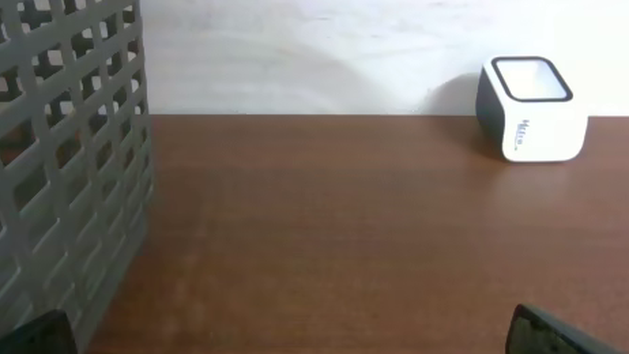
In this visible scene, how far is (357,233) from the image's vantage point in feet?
1.310

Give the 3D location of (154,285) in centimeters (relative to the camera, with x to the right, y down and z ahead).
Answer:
(-12.5, 8.5, 33.9)

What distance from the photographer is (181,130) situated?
586 mm

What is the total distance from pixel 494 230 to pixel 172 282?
11.10 inches

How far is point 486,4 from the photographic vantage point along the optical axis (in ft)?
1.832

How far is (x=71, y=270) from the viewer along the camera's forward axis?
0.241 m

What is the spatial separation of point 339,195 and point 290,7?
0.267 metres

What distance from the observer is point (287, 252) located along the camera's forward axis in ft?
1.232

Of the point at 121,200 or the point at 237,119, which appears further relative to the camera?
the point at 237,119

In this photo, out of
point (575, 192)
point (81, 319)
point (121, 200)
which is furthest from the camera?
point (575, 192)

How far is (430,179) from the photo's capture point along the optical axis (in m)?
0.481

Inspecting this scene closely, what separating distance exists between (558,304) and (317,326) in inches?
6.99

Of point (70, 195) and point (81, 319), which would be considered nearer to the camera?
point (70, 195)

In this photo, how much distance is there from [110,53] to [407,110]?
0.446 metres

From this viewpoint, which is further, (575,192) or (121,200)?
(575,192)

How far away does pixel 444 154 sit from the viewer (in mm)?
530

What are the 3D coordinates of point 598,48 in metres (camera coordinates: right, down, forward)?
(0.365, -0.166, 0.582)

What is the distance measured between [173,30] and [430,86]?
357mm

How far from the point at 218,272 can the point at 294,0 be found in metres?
0.370

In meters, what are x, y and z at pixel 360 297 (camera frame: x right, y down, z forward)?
(0.033, 0.090, 0.332)

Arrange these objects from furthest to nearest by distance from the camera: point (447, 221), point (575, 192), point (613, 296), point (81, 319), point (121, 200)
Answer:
point (575, 192) > point (447, 221) > point (613, 296) > point (121, 200) > point (81, 319)

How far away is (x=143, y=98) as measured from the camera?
13.46 inches

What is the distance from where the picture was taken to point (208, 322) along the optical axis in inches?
12.17
